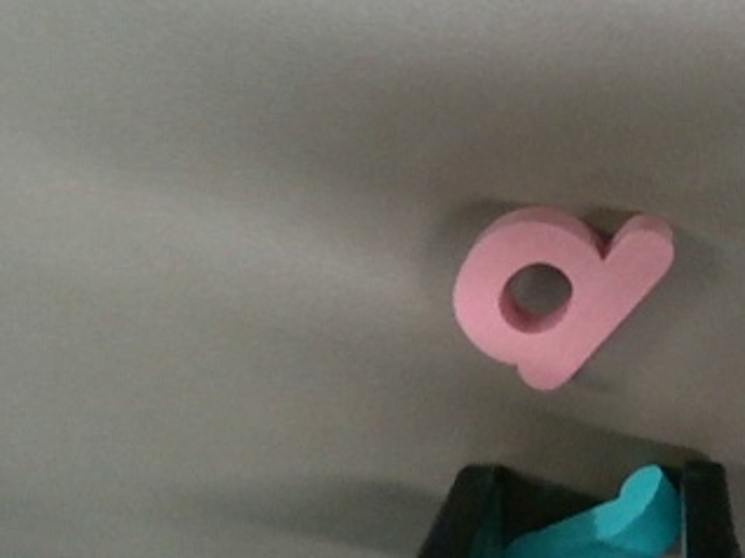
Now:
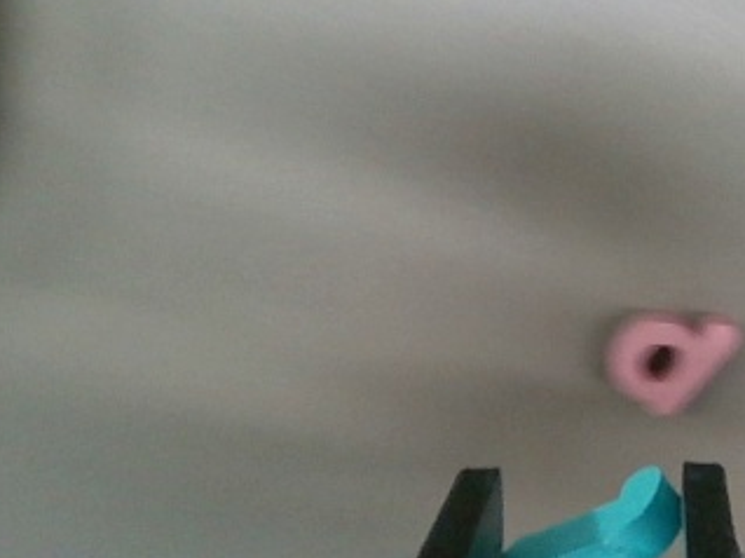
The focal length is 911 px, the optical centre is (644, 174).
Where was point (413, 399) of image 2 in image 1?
[129, 348]
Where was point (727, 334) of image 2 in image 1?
[658, 249]
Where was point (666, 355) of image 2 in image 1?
[552, 283]
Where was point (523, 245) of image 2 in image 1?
[301, 81]
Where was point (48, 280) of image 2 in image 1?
out of view
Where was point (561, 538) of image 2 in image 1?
moved
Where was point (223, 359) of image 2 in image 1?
out of view
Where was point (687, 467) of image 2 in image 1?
on the gripper
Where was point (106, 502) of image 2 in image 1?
out of view
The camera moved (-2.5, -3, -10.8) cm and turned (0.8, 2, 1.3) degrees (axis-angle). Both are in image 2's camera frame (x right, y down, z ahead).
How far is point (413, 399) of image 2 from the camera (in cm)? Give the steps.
Same point in image 1: (129, 348)
Lens distortion: small
Without the rotation = (129, 348) rotated by (-0.8, -2, -1.3) degrees = (89, 377)
Shift in x = 89 - 413 = -324 px
Pixels from centre = 89 - 644 = -555 px
Depth = (focal length · move right - pixels from centre · move ahead) / shift = (911 · (-2.5) - (-555) · (-10.8)) / (-324) = (-2277.5 - 5994) / (-324) = -8271.5 / (-324) = 25.5 cm
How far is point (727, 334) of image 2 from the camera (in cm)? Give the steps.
Same point in image 1: (658, 249)
Lens distortion: small
Without the rotation = (658, 249) rotated by (-0.8, -2, -1.3) degrees = (628, 262)
Shift in x = 628 - 727 = -99 px
Pixels from centre = 628 - 644 = -16 px
Depth = (focal length · move right - pixels from centre · move ahead) / shift = (911 · (-2.5) - (-16) · (-10.8)) / (-99) = (-2277.5 - 172.8) / (-99) = -2450.3 / (-99) = 24.8 cm
